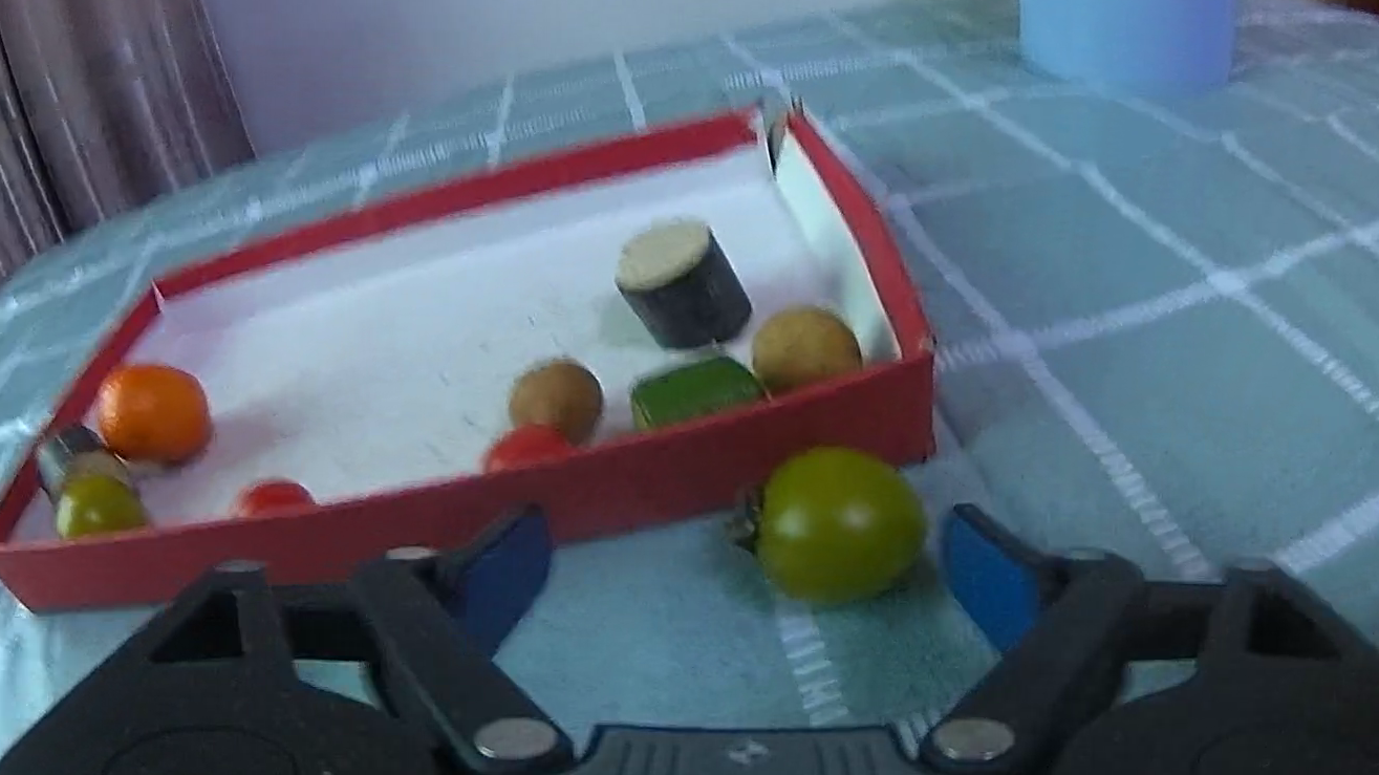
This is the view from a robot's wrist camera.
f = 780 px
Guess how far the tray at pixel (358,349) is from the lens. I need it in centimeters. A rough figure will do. About 27 centimeters.
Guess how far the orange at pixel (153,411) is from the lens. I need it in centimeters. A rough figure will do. About 21 centimeters.
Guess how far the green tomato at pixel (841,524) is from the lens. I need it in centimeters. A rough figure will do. About 15 centimeters.
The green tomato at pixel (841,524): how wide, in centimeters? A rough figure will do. About 3 centimeters.
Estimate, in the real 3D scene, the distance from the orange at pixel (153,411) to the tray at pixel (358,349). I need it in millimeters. About 86 millimeters.
